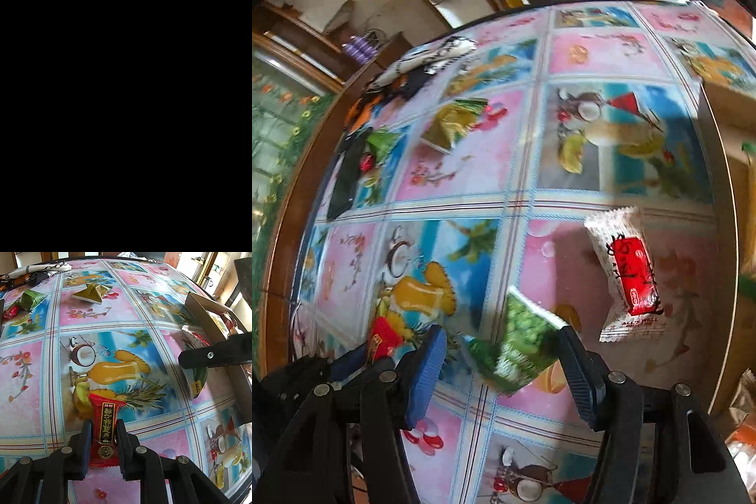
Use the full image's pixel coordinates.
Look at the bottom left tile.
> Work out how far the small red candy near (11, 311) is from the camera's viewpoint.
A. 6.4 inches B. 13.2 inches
A.
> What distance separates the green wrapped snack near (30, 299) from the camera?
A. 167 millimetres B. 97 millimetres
A.
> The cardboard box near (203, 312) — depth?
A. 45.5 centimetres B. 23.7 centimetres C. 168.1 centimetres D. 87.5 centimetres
B.
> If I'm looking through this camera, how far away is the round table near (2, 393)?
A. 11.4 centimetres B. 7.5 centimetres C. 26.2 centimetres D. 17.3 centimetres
A.
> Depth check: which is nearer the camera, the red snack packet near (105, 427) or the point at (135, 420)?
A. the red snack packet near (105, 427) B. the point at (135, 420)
A.
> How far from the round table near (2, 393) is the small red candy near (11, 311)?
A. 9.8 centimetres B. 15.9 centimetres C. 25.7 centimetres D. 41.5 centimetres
B.
